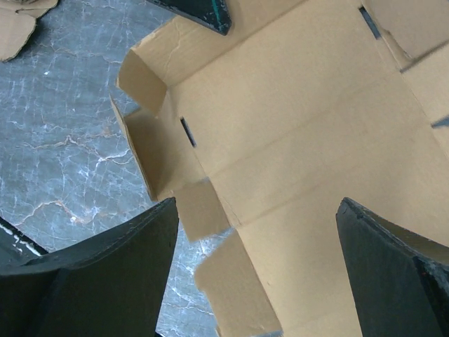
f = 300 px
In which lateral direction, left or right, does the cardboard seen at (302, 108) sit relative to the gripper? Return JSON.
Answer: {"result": "right"}
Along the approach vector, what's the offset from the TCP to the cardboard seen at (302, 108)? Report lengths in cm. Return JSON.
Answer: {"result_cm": 11.6}
